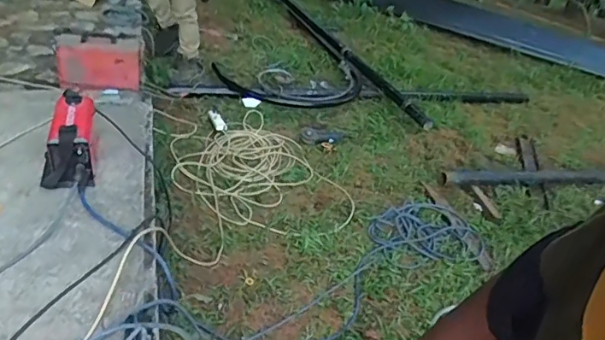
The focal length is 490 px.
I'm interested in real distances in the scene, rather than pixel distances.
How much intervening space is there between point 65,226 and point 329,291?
103.0 cm

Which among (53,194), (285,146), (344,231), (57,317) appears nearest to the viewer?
(57,317)

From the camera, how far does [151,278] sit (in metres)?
1.240

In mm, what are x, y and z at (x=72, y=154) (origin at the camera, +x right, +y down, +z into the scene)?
(-685, -47, 1444)

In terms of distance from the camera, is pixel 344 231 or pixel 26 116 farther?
pixel 344 231

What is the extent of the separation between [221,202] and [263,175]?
0.330 m

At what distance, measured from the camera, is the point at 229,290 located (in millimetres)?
1855

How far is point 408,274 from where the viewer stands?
214.0 centimetres

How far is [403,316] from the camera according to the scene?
191.6 centimetres

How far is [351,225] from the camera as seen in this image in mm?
2333

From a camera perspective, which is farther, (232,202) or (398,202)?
(398,202)

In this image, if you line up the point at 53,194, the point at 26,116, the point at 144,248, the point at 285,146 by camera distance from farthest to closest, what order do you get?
the point at 285,146 > the point at 26,116 > the point at 53,194 > the point at 144,248

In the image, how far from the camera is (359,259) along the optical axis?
2145 mm

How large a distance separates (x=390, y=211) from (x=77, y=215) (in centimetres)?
149.3

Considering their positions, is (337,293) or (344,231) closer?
(337,293)

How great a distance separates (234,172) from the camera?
98.90 inches

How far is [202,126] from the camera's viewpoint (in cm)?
280.6

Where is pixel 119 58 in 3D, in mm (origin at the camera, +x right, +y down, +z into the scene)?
(-928, -564, 2457)

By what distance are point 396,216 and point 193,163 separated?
41.45 inches

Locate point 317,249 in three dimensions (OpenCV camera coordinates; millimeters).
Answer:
(66, 352, 2139)

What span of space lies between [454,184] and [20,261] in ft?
7.169

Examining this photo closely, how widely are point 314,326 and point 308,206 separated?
29.00 inches

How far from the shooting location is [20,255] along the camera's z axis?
1.265 meters
